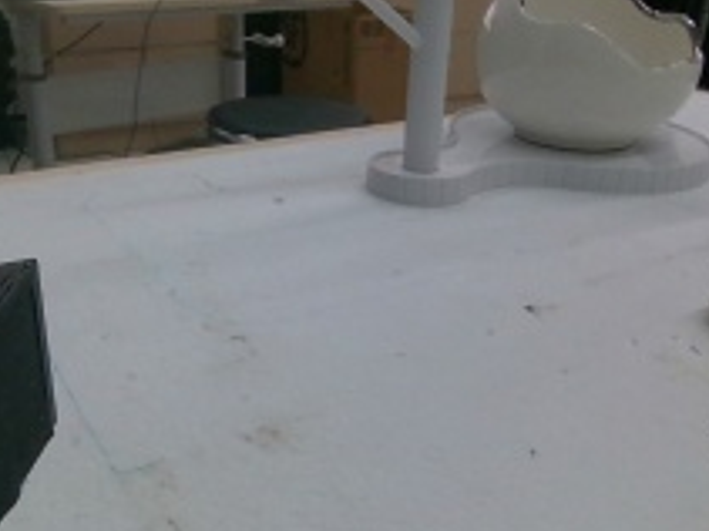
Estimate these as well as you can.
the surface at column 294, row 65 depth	2.456 m
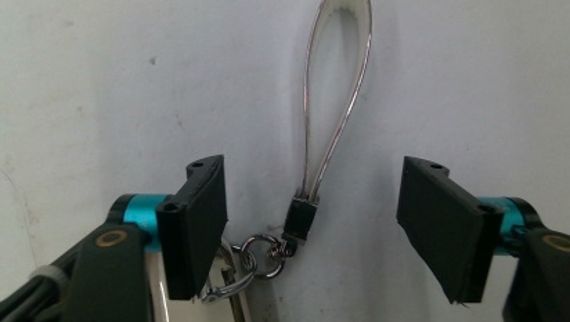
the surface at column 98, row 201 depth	0.119 m
